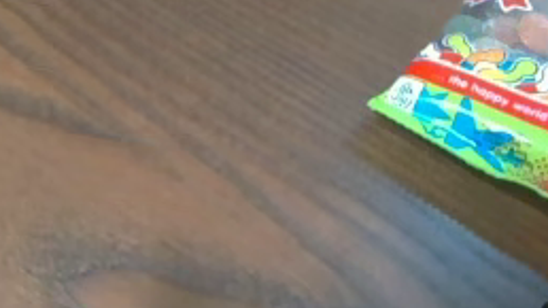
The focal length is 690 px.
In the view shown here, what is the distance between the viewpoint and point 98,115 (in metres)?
0.230

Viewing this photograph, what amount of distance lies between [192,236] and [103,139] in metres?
0.046

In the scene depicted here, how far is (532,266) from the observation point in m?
0.223

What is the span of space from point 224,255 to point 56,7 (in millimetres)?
116

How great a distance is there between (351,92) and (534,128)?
59 millimetres

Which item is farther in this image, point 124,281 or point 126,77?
point 126,77

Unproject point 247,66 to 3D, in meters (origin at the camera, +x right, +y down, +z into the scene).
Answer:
(-0.010, -0.031, 0.248)

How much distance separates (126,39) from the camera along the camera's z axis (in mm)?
247

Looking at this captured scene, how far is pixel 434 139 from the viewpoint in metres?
0.232

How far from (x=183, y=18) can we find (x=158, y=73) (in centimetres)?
2.7

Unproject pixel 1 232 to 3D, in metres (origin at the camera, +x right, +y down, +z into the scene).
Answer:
(-0.085, 0.025, 0.206)

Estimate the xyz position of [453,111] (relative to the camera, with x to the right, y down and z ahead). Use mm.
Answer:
(57, -14, 230)

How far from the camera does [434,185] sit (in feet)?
0.765

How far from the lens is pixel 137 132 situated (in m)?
0.229

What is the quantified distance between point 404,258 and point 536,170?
0.161 ft

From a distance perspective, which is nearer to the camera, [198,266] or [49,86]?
[198,266]

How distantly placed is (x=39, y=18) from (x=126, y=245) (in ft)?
0.320

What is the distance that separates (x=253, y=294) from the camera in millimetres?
208

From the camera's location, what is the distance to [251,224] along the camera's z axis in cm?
21.8

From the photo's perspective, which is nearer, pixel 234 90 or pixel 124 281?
pixel 124 281

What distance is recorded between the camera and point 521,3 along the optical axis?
252 millimetres
